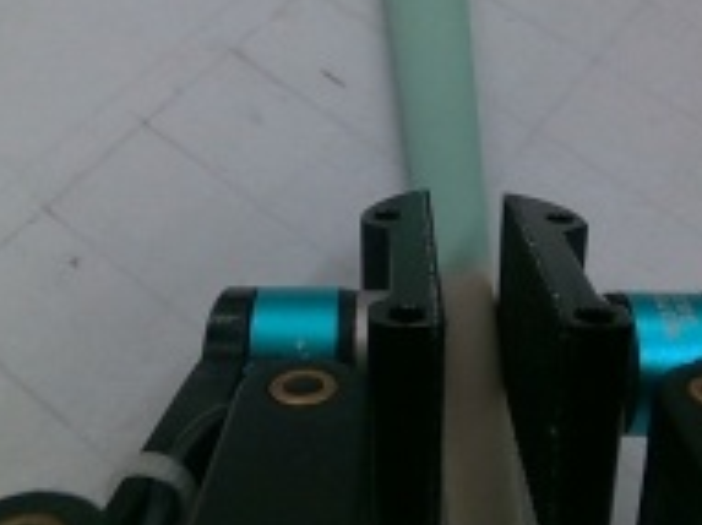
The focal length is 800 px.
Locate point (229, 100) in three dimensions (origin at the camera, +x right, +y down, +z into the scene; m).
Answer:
(-0.019, -0.026, 0.127)

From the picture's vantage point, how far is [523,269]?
85 mm

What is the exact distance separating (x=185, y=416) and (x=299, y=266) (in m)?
0.04

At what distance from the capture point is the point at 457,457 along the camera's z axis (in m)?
0.09

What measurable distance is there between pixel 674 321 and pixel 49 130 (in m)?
0.09

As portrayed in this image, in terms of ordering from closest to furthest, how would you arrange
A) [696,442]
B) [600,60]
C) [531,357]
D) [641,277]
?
[696,442]
[531,357]
[641,277]
[600,60]

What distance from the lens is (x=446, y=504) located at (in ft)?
0.28

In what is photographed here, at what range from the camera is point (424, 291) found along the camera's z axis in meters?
0.08

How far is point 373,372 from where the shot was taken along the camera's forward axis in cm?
7.4

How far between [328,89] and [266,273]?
0.113 feet

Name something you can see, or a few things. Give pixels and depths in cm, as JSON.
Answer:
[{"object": "mint-green handle", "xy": [435, 23], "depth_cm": 12.6}]

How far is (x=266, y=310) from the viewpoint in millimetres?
79

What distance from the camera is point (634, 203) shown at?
0.12m

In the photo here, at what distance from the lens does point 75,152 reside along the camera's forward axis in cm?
12.1

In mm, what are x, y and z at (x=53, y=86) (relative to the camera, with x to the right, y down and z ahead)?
(-47, -28, 127)

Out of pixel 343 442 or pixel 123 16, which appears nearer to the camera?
pixel 343 442

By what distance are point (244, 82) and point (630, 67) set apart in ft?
0.22

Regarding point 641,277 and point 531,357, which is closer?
point 531,357
